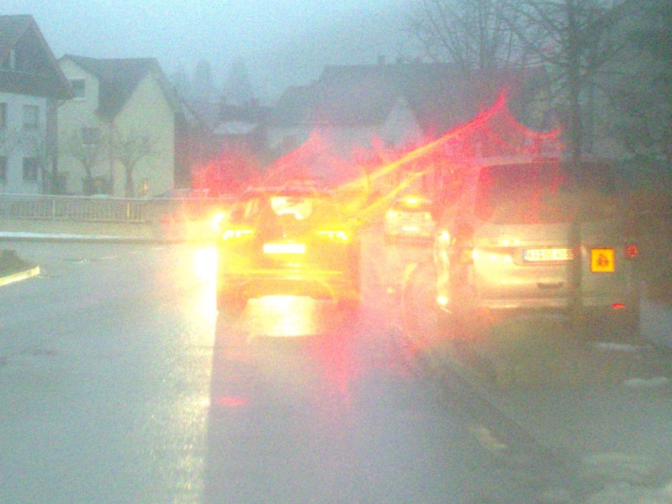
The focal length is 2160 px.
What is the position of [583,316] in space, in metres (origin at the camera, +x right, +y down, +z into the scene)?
(2.42, 0.63, 21.24)

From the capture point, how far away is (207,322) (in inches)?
1037

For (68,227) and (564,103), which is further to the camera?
(68,227)

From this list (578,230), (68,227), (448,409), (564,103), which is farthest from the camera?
(68,227)

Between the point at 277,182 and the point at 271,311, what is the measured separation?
1570mm

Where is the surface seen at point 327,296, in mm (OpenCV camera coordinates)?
(-109, 547, 26547)

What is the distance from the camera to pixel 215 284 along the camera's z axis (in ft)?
86.8

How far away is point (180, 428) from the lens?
13755 millimetres

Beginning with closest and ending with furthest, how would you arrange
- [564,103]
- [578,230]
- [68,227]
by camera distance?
[564,103], [578,230], [68,227]

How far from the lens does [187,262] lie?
87.1 ft

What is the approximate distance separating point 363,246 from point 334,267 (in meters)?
0.45

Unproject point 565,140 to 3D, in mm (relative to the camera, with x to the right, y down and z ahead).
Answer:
(1913, -926, 18153)

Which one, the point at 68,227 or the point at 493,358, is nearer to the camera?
the point at 493,358

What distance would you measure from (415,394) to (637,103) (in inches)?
117

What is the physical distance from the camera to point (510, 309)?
21187mm

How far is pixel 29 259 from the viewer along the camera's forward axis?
1501 inches

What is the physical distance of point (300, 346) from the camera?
87.4ft

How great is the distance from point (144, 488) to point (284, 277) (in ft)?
51.2

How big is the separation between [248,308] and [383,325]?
167cm

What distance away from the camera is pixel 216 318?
86.2 ft

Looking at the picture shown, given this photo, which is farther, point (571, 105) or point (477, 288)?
point (477, 288)

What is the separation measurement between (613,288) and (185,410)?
7.25m

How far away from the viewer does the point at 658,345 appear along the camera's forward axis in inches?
735
